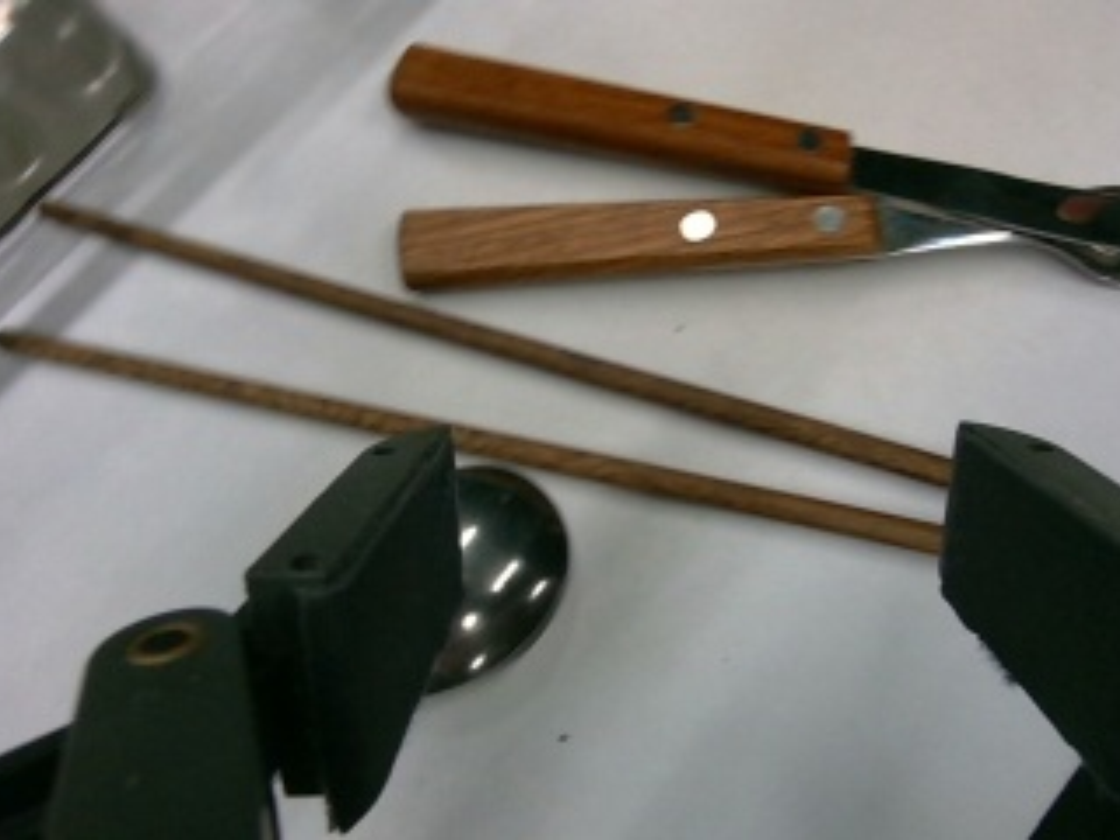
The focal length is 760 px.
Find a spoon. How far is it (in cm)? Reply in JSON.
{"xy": [498, 568], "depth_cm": 15.0}
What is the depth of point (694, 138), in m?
0.158
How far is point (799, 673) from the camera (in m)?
0.152
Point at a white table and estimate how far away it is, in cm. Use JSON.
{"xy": [743, 698], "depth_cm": 15.1}
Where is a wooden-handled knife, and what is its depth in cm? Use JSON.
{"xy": [638, 117], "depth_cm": 15.8}
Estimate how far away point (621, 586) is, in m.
0.153
